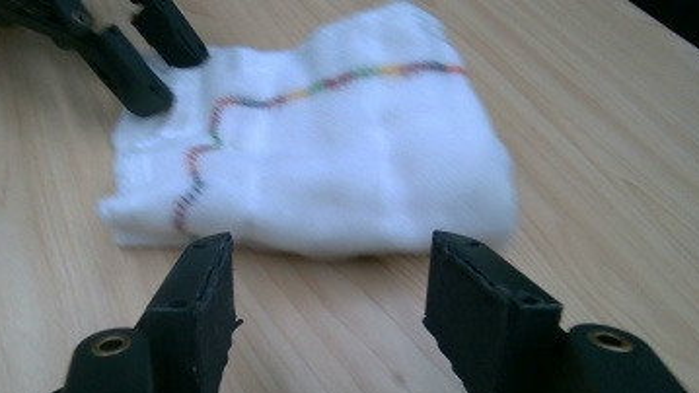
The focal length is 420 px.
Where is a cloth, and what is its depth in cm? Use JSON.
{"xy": [322, 150], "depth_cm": 16.3}
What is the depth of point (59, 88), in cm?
20.9
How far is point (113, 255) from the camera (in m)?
0.17
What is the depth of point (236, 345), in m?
0.15
